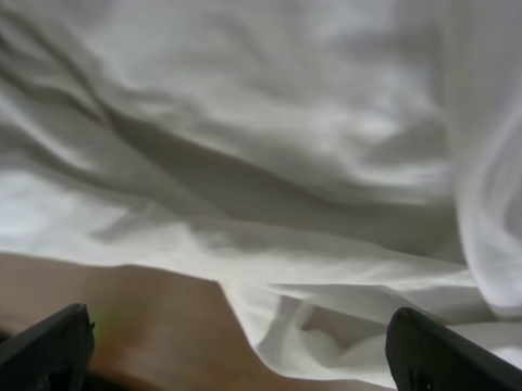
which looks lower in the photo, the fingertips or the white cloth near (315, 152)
the fingertips
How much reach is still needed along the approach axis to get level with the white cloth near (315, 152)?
50 mm
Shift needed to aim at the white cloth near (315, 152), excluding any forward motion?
27 mm right and 32 mm up
